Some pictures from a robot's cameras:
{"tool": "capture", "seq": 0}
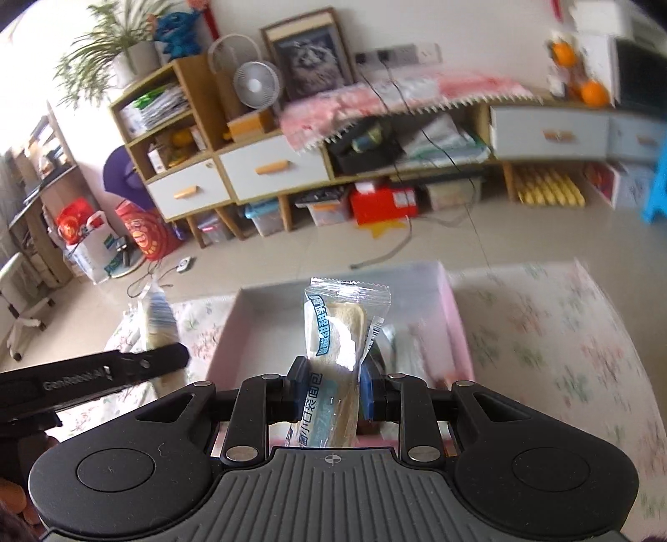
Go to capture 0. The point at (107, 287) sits 139.0 cm from the camera.
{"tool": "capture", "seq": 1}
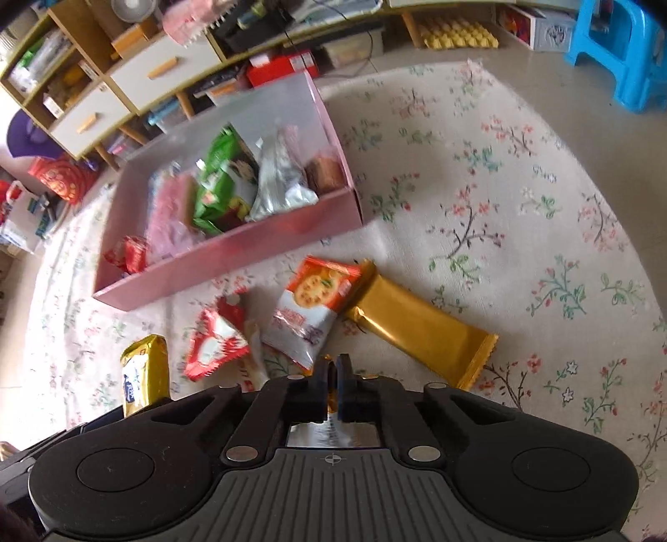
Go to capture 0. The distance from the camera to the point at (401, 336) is 27.9 cm.
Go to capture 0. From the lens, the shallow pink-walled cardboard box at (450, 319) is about 29.7 cm away.
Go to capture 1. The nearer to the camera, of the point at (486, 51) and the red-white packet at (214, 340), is the red-white packet at (214, 340).
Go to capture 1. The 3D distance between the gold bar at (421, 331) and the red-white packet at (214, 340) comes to 12.3 cm.
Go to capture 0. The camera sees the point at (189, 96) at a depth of 80.6 cm.
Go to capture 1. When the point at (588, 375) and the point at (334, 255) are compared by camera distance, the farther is the point at (334, 255).
